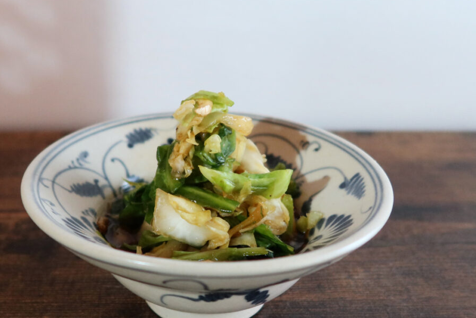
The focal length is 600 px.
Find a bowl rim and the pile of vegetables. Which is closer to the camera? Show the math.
Bowl rim: pixel (208, 267), depth ≈ 20.9 cm
Pile of vegetables: pixel (211, 194), depth ≈ 26.6 cm
Compare the depths: 20.9 < 26.6
Closer to the camera: bowl rim
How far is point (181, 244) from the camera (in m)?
0.26
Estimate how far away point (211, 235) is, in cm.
25.3
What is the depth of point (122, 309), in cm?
28.1
